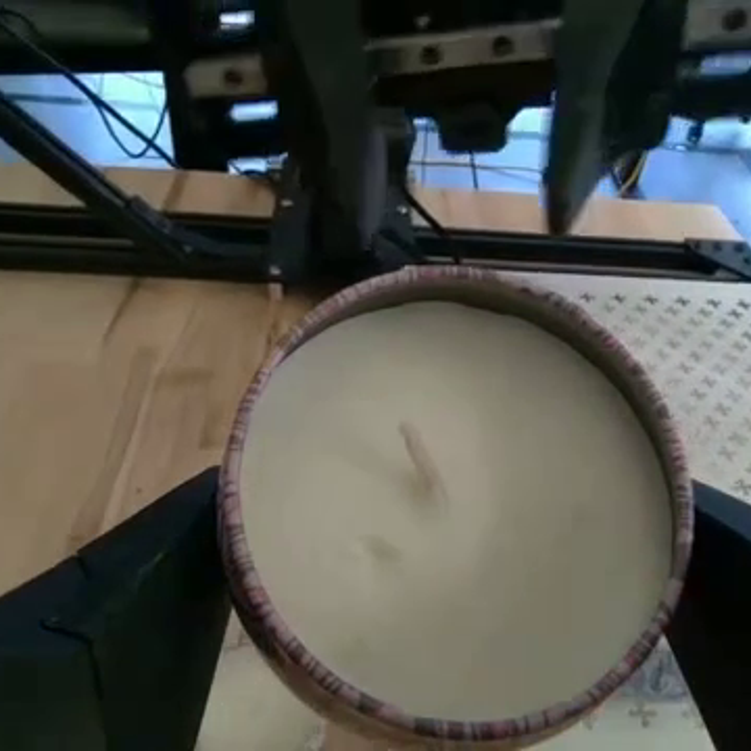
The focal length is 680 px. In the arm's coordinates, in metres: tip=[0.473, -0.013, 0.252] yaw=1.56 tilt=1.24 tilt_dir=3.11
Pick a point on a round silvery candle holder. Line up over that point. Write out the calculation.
Round silvery candle holder: at (453, 501)
Where the gripper would land: (450, 491)
Offset right in the image ~ -0.003 m
Offset up in the image ~ -0.018 m
Image right, in the arm's axes = (cos(yaw), sin(yaw)) = (cos(1.56), sin(1.56)) = (0.011, 1.000)
Image up, in the arm's axes = (-sin(yaw), cos(yaw)) = (-1.000, 0.011)
Move = offset right * image right + offset up * image up = -0.003 * (0.011, 1.000) + (-0.018) * (-1.000, 0.011) = (0.018, -0.003) m
Goal = tip + move = (0.473, -0.013) + (0.018, -0.003) = (0.491, -0.016) m
Distance to move = sqrt(0.018**2 + (-0.003)**2) = 0.018 m
Already lined up (within 0.02 m)? 0.018 < 0.02, so yes
